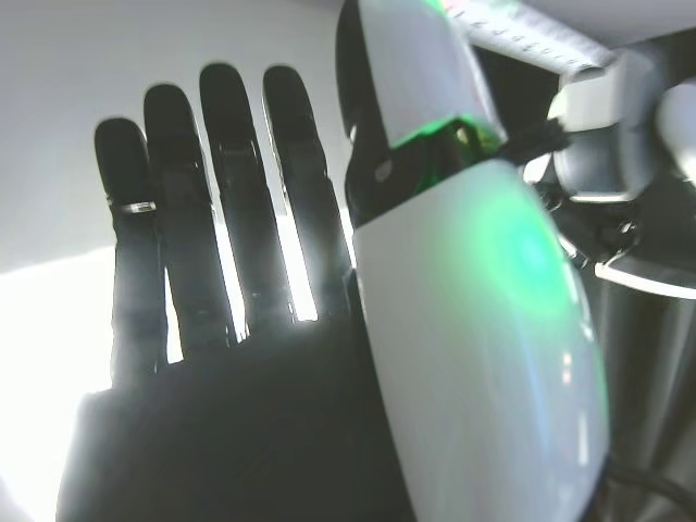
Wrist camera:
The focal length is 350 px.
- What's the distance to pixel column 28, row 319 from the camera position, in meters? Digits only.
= 0.224
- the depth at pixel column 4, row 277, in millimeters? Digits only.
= 213
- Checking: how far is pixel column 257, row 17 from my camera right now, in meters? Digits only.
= 0.276
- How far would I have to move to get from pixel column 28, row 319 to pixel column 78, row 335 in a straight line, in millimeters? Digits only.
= 32
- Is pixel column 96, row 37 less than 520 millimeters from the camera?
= yes
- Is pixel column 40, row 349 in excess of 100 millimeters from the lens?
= yes
